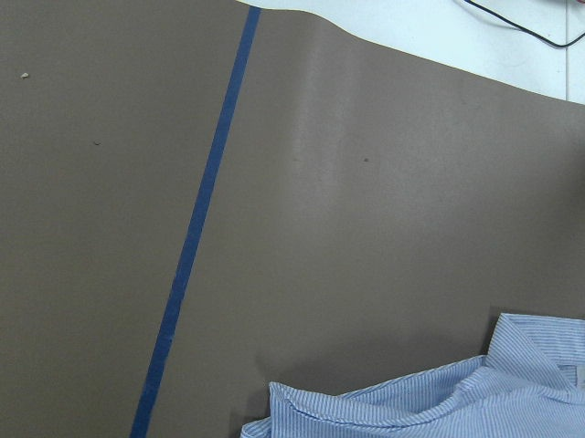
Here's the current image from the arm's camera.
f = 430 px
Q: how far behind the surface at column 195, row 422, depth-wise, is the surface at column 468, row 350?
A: 5.1 centimetres
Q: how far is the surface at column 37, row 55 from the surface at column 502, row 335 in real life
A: 41.9 centimetres
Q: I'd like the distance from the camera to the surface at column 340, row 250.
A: 32.9 centimetres
